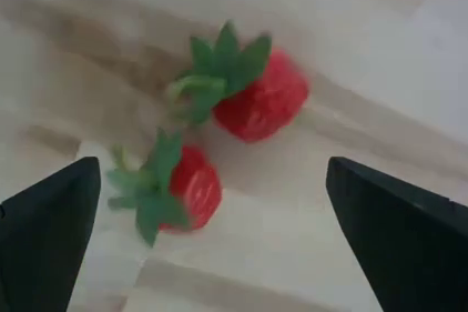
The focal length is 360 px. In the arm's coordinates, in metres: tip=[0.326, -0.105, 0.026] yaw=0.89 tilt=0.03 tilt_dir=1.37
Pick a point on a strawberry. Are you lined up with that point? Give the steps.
Strawberry: at (244, 84)
Spot straight below the gripper: (215, 129)
Offset right in the picture ≈ 0.006 m
Offset up in the picture ≈ 0.026 m
Picture right, in the arm's axes = (cos(yaw), sin(yaw)) = (cos(0.89), sin(0.89)) = (0.629, 0.777)
Picture up, in the arm's axes = (-sin(yaw), cos(yaw)) = (-0.777, 0.629)
Move = offset right × picture right + offset up × picture up = 0.006 × (0.629, 0.777) + 0.026 × (-0.777, 0.629) = (-0.016, 0.021) m
Goal = tip + move = (0.326, -0.105) + (-0.016, 0.021) = (0.310, -0.084) m
Length of the move = √((-0.016)² + 0.021²) = 0.026 m
Lined up (within 0.02 m)? 0.026 ≥ 0.02, so no
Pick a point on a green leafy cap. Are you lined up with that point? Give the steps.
Green leafy cap: at (227, 68)
Spot straight below the gripper: (215, 129)
Offset right in the picture ≈ 0.002 m
Offset up in the picture ≈ 0.030 m
Picture right, in the arm's axes = (cos(yaw), sin(yaw)) = (cos(0.89), sin(0.89)) = (0.629, 0.777)
Picture up, in the arm's axes = (-sin(yaw), cos(yaw)) = (-0.777, 0.629)
Move = offset right × picture right + offset up × picture up = 0.002 × (0.629, 0.777) + 0.030 × (-0.777, 0.629) = (-0.022, 0.020) m
Goal = tip + move = (0.326, -0.105) + (-0.022, 0.020) = (0.304, -0.085) m
Length of the move = √((-0.022)² + 0.020²) = 0.030 m
Lined up (within 0.02 m)? 0.030 ≥ 0.02, so no
